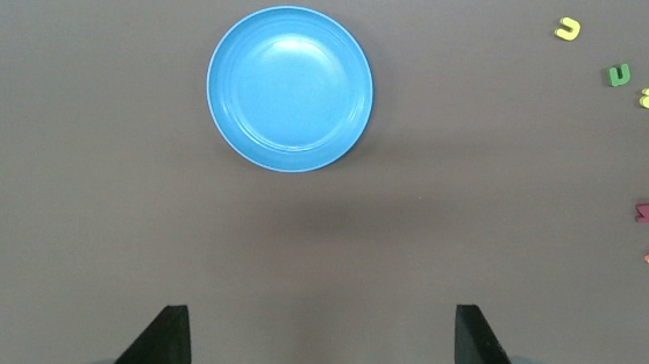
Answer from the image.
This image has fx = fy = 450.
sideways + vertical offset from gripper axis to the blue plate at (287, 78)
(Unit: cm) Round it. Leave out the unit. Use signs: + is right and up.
-7, 11

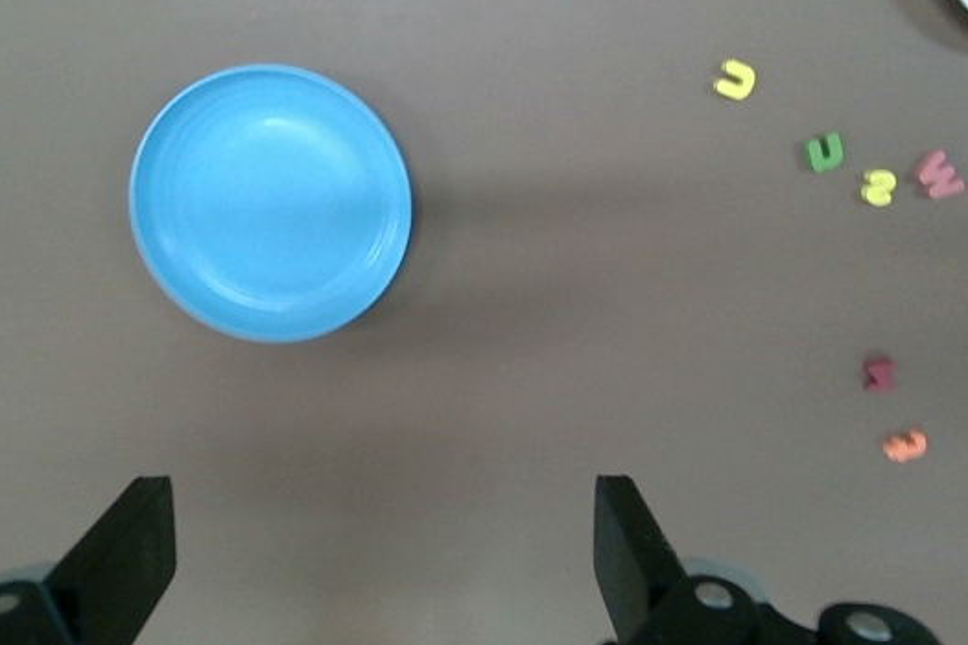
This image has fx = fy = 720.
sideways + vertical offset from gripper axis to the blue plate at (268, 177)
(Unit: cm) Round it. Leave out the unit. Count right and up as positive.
-11, 6

